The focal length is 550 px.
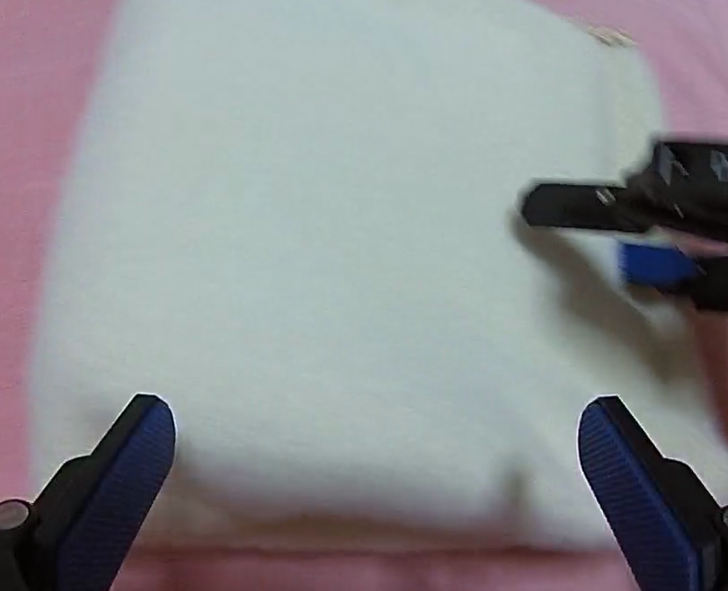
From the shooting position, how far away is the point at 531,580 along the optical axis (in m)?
0.244

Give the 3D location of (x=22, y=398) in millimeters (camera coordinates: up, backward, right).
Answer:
(-52, -228, -164)

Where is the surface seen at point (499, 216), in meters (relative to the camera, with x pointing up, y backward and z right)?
(0.037, -0.256, 0.064)

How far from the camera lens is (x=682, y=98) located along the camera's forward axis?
384 mm

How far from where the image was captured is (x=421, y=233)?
0.789ft

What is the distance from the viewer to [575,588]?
24.6 cm

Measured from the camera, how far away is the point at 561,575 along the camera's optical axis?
0.246 meters

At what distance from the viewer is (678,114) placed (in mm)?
376

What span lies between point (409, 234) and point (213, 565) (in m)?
0.174

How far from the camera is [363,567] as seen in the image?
233 mm

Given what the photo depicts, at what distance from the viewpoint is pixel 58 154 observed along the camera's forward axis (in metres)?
0.268

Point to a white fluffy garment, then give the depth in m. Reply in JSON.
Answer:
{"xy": [347, 221], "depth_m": 0.230}

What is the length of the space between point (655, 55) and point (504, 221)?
286mm
